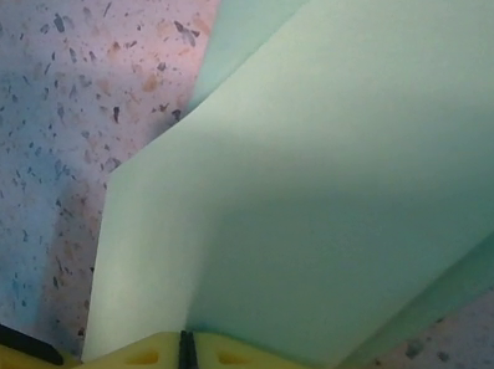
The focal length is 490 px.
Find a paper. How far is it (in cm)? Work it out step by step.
Location: (376, 149)
Edges: (262, 43), (487, 286)
Size in pixels = √((487 − 262)² + (286 − 43)²) = 331 px
Physical size ≈ 4.9 cm
Distance = focal length × physical size / size in pixels = 490 × 4.9 / 331 = 7.3 cm
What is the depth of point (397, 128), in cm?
6.6
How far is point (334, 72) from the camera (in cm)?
7.3
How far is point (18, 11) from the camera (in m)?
0.131
